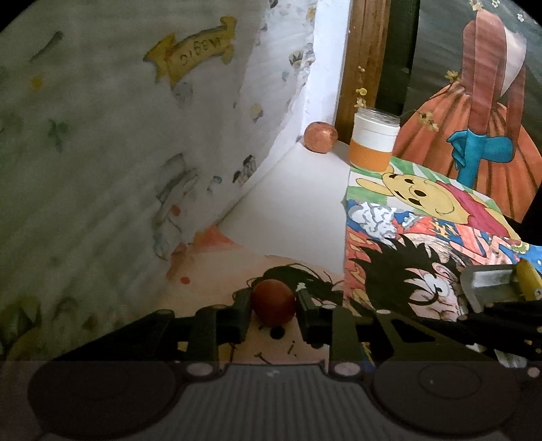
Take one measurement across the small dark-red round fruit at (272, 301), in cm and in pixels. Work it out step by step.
Real size: about 3.1 cm
Opposite edges: (269, 279), (277, 326)
Size in pixels = sqrt((277 - 269)^2 + (326 - 279)^2) = 48 px
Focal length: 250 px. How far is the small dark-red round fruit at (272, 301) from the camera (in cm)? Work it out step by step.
Distance from the camera = focal length * real size / size in pixels = 250 * 3.1 / 48 = 16.1 cm
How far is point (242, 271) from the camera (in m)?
0.202
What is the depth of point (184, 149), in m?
0.118
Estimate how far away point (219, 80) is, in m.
0.121
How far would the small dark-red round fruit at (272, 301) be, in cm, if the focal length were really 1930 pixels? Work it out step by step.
Distance from the camera = focal length * real size / size in pixels = 1930 * 3.1 / 48 = 124.6 cm
